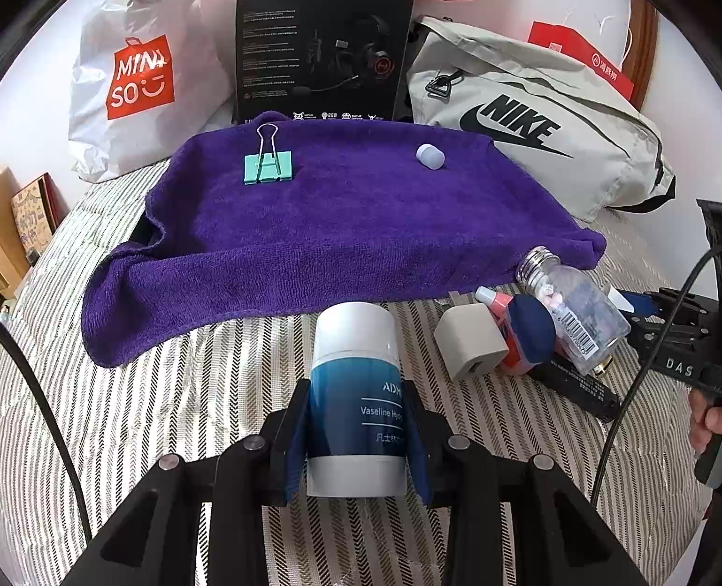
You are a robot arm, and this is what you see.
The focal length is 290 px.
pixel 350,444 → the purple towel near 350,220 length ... 6.1 inches
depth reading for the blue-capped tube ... 4.8 inches
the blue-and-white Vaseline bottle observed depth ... 3.6 inches
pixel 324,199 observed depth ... 8.4 inches
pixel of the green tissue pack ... Not in frame
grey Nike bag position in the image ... 547,126
